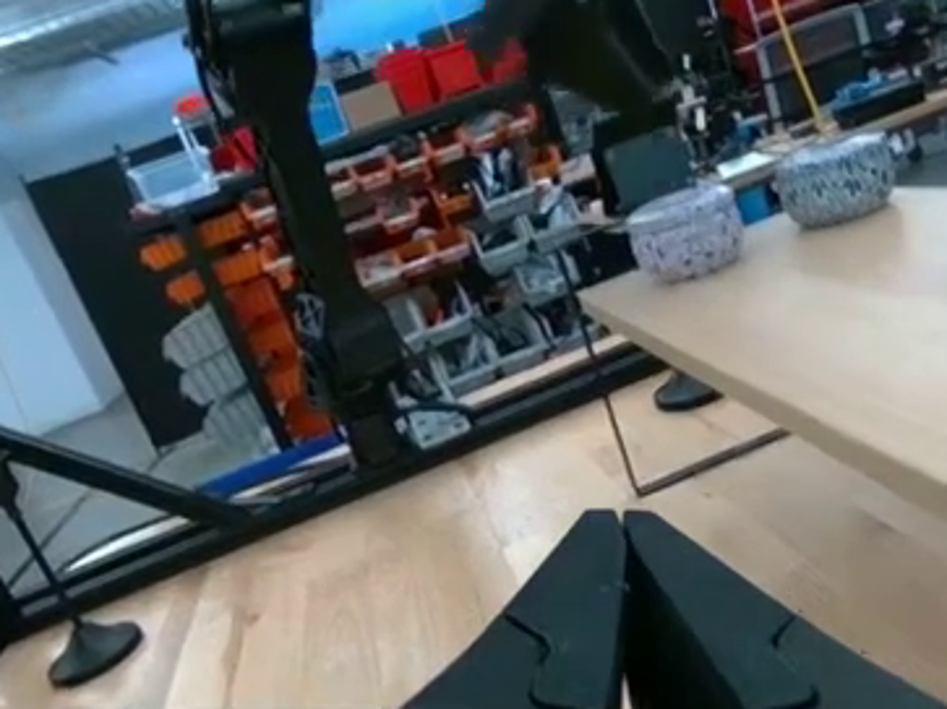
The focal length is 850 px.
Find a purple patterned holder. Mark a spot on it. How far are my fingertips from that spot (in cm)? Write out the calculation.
Where the fingertips would meet: at (618, 543), depth ≈ 10.9 cm
Purple patterned holder: at (687, 225), depth ≈ 45.7 cm
Forward = object depth - fingertip depth = 45.7 - 10.9 = 34.8 cm
Right of the fingertips ≈ 7.1 cm
Down from the fingertips ≈ -11.3 cm
Straight-line distance = sqrt(forward^2 + right^2 + down^2) = sqrt(34.8^2 + 7.1^2 + (-11.3)^2) = 37.3 cm
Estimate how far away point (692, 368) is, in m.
0.355
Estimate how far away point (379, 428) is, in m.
0.766
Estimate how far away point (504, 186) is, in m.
2.492
